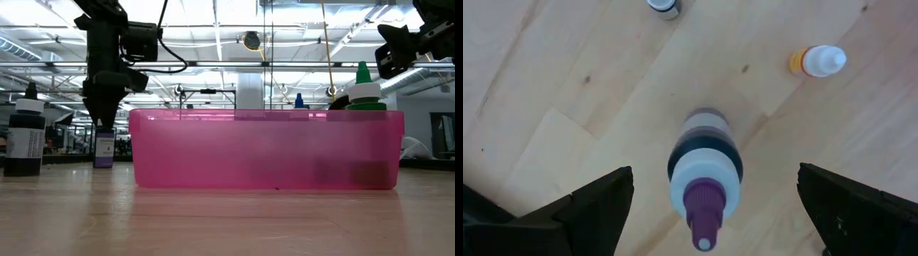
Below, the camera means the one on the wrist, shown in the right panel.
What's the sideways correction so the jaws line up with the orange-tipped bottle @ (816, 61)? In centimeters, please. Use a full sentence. The off-center distance of the orange-tipped bottle @ (816, 61) from the gripper centerline is 5.7 centimeters to the right.
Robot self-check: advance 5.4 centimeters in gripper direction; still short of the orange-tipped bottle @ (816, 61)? No.
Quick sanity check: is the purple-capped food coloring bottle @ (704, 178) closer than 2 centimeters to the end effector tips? No.
